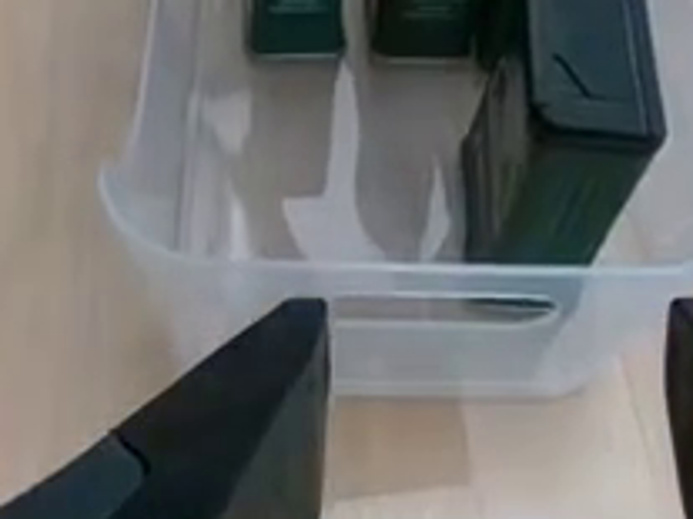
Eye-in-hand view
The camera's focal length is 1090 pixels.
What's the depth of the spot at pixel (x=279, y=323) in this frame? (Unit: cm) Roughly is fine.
10 centimetres
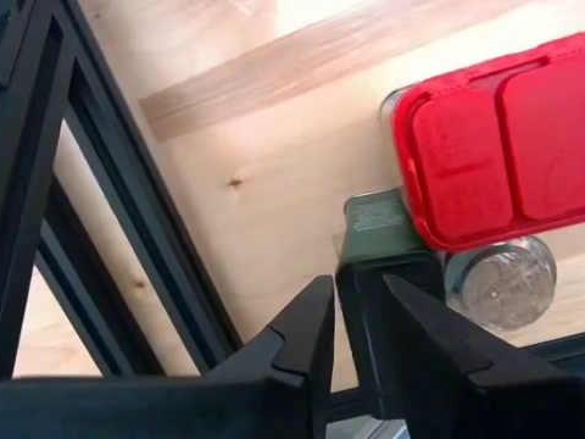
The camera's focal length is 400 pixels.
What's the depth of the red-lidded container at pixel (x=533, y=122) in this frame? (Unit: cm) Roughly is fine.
10 centimetres
